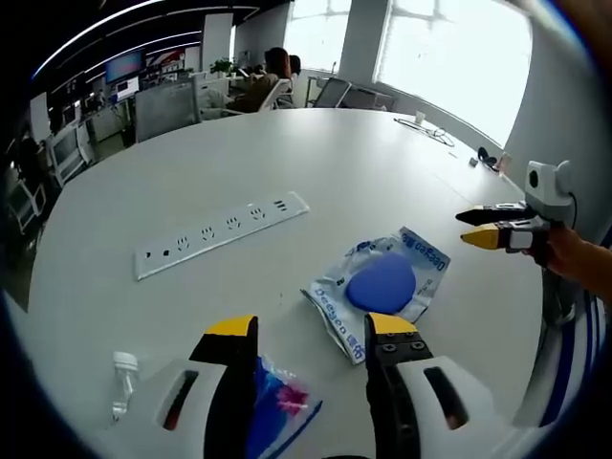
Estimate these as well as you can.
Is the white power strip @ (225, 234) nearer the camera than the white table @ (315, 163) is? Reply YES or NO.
YES
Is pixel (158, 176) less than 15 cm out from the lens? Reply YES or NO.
NO
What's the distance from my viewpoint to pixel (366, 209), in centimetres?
36.4 cm
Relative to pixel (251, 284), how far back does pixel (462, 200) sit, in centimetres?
24.2 cm
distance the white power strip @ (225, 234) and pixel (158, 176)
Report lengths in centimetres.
27.7 cm
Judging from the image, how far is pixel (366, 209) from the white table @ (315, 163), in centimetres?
17.9 cm
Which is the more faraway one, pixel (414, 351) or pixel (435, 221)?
pixel (435, 221)
